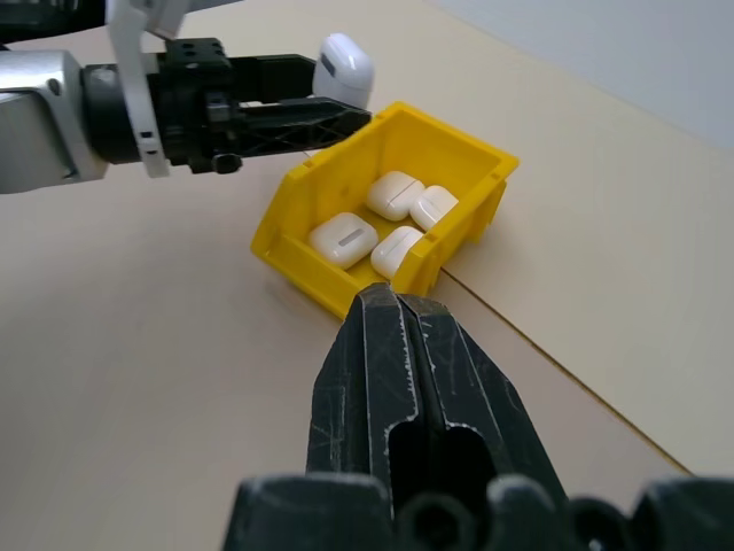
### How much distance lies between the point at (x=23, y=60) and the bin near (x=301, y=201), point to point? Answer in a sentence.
In the real scene, the point at (x=23, y=60) and the bin near (x=301, y=201) are separated by 16.2 centimetres, point to point.

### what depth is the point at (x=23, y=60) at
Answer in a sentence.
The z-distance from the camera to the point at (x=23, y=60) is 20.8 centimetres.

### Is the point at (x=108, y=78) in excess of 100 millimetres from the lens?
Yes.

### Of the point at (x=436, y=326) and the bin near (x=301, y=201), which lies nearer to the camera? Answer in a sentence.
Between the point at (x=436, y=326) and the bin near (x=301, y=201), the one closer to the camera is the point at (x=436, y=326).

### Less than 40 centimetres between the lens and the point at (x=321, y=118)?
Yes.

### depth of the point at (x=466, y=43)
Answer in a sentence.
The point at (x=466, y=43) lies at roughly 64.9 centimetres from the camera.

